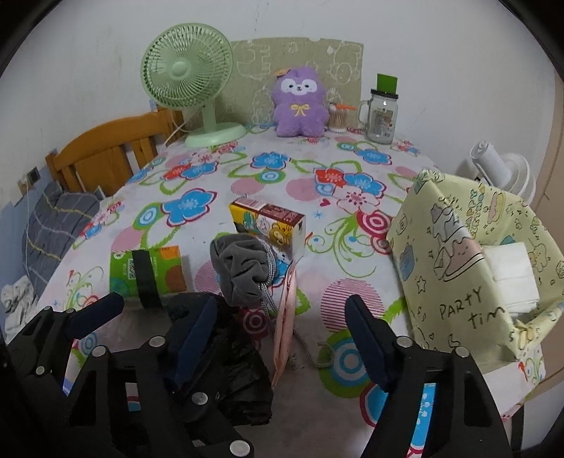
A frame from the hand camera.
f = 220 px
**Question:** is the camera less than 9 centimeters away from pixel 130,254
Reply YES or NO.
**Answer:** NO.

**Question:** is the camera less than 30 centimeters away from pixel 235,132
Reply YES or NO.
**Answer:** NO.

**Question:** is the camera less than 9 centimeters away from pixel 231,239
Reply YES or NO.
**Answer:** NO.

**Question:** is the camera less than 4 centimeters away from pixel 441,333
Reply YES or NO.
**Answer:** NO.

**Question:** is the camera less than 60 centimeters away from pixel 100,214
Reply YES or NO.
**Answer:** YES.

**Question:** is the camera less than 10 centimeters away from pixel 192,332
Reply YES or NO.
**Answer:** YES.

